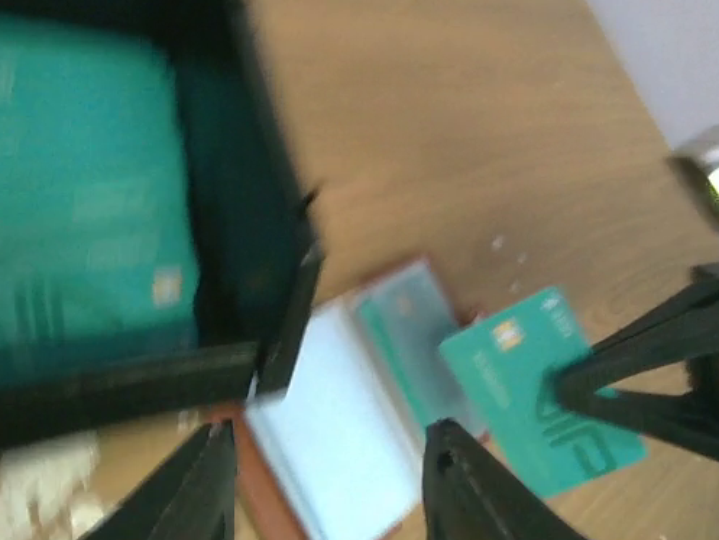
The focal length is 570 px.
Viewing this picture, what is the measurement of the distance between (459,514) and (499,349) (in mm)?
175

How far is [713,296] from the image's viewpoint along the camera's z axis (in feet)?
0.78

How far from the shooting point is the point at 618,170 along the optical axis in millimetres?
525

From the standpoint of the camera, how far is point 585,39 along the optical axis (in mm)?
595

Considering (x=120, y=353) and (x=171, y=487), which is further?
(x=120, y=353)

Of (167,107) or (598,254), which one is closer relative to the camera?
(167,107)

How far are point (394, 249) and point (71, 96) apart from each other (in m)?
0.18

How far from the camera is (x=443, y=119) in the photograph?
0.40 meters

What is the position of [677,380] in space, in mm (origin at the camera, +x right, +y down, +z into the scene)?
(244, 84, 451)

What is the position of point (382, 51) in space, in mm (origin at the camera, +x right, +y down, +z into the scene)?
(16, -149, 384)

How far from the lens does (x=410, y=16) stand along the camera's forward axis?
42.1 cm

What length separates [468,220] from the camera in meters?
0.37

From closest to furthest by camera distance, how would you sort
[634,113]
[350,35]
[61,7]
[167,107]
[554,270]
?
[61,7], [167,107], [350,35], [554,270], [634,113]

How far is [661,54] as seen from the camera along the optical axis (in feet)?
2.11

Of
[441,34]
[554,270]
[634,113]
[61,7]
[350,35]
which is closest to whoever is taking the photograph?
[61,7]

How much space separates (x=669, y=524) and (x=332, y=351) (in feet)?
0.89

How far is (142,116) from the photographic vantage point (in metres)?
0.24

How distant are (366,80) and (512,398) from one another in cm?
22.1

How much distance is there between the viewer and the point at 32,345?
190mm

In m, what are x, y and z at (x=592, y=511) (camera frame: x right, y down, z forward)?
(0.135, 0.140, 0.340)

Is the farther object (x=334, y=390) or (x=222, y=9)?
(x=334, y=390)

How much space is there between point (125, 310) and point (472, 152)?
272mm

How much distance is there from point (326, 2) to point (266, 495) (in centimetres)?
30.2
